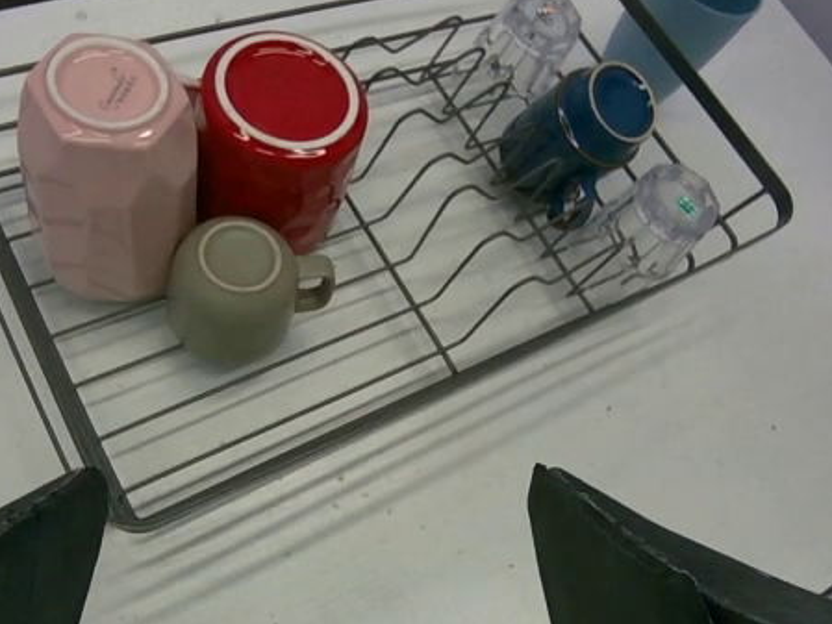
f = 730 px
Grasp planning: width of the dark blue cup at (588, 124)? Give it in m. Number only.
0.064
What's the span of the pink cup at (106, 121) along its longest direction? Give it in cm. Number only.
12.6
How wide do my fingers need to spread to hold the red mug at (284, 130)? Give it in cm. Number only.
7.6
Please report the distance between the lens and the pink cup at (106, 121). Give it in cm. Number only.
28.5
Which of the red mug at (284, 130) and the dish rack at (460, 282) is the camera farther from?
dish rack
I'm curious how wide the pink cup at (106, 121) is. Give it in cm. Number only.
7.1
